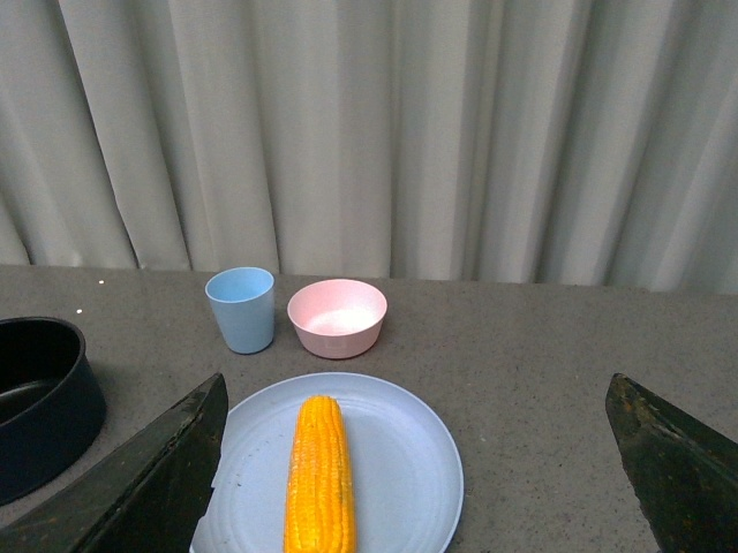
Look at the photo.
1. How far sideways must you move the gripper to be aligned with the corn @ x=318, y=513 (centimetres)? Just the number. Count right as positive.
-4.4
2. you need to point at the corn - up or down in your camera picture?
down
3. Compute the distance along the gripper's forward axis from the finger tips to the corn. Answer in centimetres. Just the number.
11.9
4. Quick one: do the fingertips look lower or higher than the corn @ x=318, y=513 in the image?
higher
